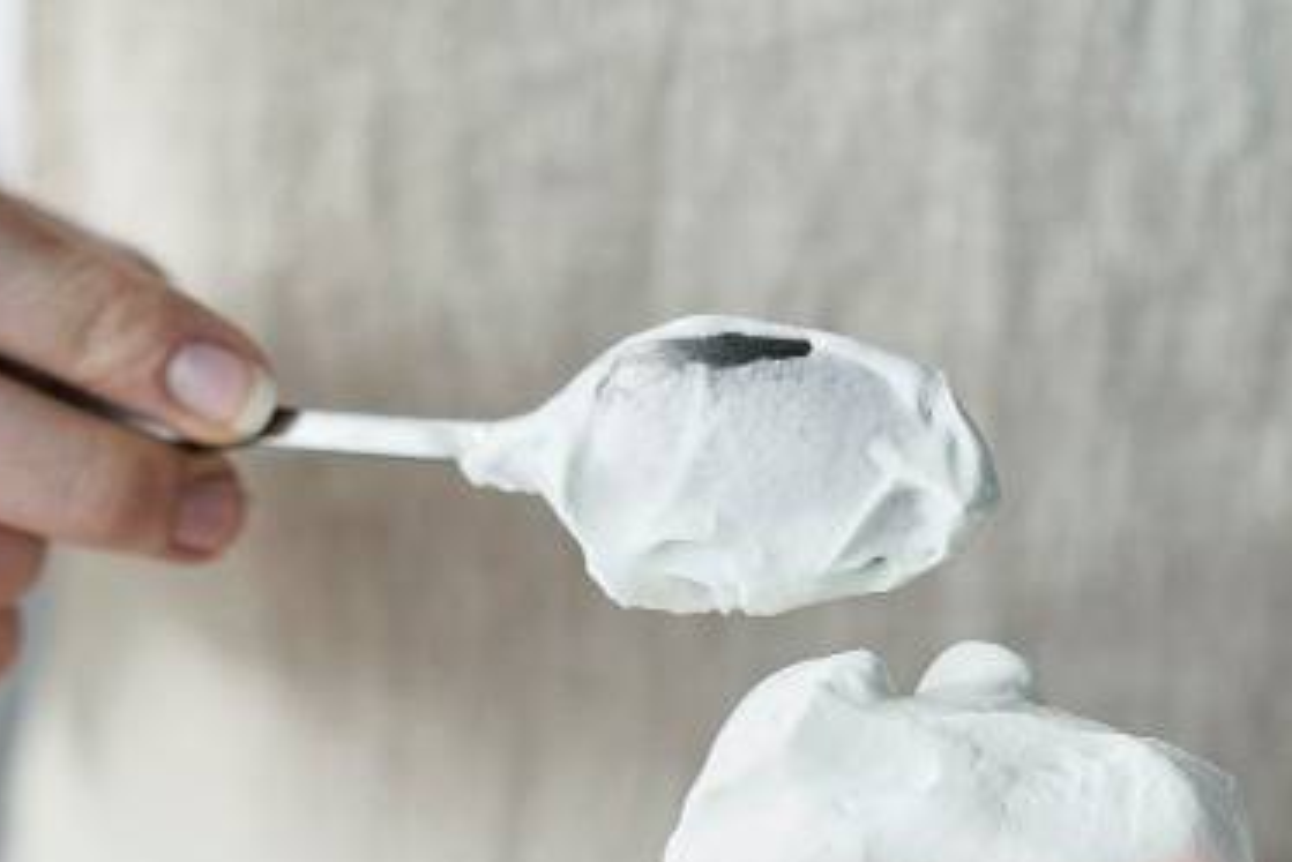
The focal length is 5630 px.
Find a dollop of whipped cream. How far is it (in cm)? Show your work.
Pixel: (950, 808)
Edges: (694, 787), (1248, 836)
Span in the image = sqrt((1248 - 694)**2 + (836 - 787)**2) = 556 px
Actual span ~ 6.8 cm
Distance from the camera = focal length * actual span / span in the image = 5630 * 6.8 / 556 = 68.9 cm
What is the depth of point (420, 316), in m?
0.93
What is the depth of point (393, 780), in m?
0.97
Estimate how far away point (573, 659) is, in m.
0.95
